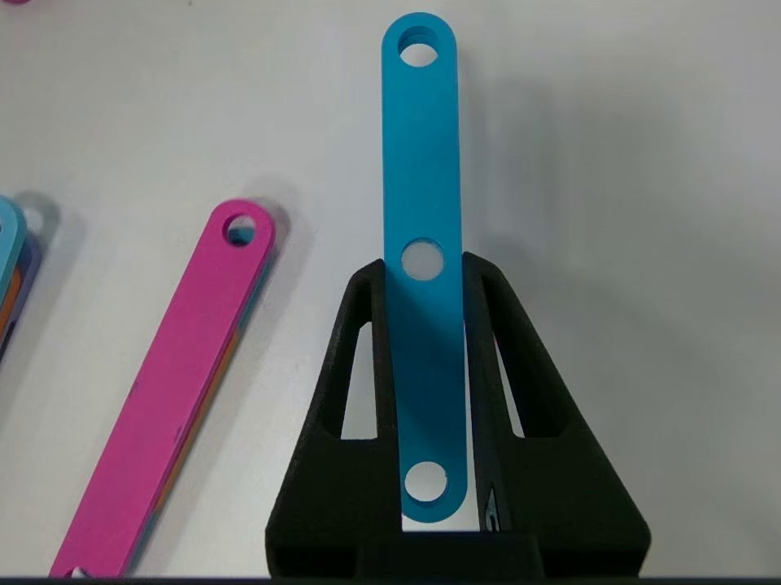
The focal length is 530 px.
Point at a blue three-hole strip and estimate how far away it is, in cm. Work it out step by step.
Location: (422, 202)
Edge pixels: (386, 268), (461, 266)
Size in the image = √((461 − 386)² + (268 − 266)²) = 75 px
True size ≈ 2.3 cm
Depth = focal length × true size ÷ size in the image = 530 × 2.3 ÷ 75 = 16.3 cm
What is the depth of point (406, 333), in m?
0.159
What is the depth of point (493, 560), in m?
0.082
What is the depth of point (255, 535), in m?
0.156
